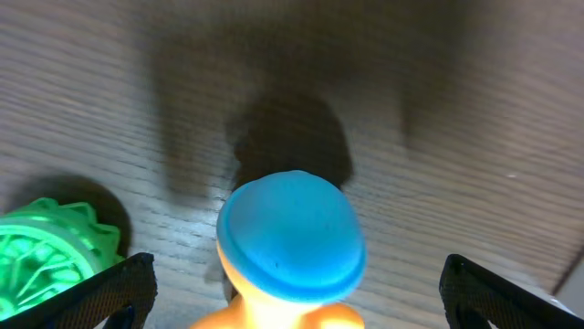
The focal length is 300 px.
the blue cap @ [290, 237] width: 45 mm
the blue cap @ [290, 237] camera range: 92 mm
